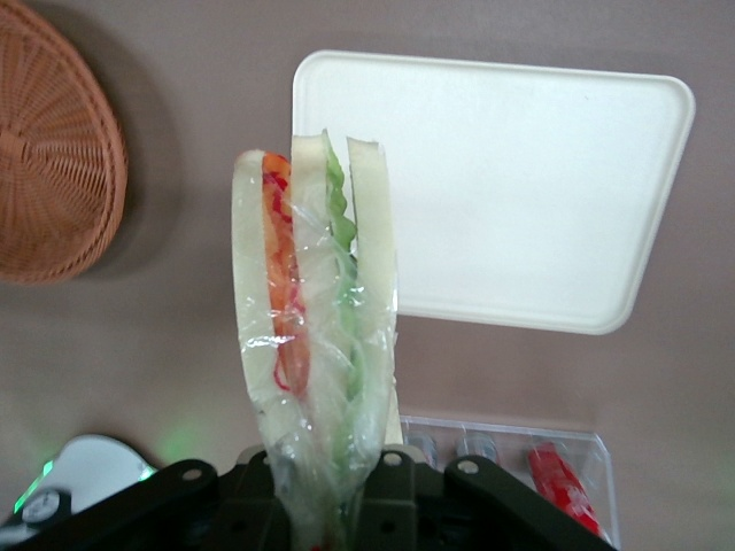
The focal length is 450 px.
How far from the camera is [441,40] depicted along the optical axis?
1.359ft

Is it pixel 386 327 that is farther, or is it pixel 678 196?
pixel 678 196

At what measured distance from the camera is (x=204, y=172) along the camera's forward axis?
1.578 feet

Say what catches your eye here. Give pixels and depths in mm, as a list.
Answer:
- tray (517, 195): 458 mm
- sandwich (312, 333): 124 mm

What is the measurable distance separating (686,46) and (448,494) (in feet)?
1.539

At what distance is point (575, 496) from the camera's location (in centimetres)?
49.5

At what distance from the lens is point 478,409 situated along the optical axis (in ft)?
1.829

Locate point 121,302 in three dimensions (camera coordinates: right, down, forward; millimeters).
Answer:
(-310, 26, 551)

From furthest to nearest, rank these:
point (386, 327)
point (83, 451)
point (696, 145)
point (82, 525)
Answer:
point (83, 451), point (696, 145), point (386, 327), point (82, 525)

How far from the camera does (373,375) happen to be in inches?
4.87

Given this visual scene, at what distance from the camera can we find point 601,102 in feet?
1.374

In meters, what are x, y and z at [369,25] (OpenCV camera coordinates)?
(-0.001, -0.240, 0.416)

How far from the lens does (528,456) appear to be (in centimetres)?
56.5

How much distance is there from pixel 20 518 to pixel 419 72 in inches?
26.59

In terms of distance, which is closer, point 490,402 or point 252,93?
point 252,93

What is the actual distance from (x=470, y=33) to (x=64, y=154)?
1.434 feet

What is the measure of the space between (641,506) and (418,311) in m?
0.411

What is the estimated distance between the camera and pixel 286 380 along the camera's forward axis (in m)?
0.120
